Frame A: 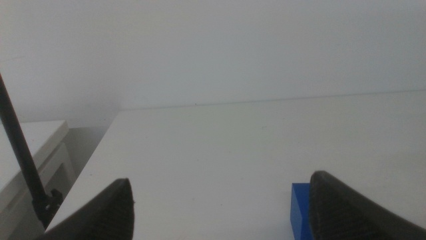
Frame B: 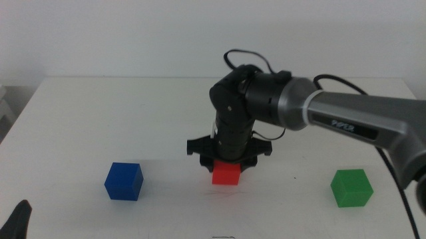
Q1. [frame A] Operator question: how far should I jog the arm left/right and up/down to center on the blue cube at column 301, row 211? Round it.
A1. 8 cm right and 11 cm down

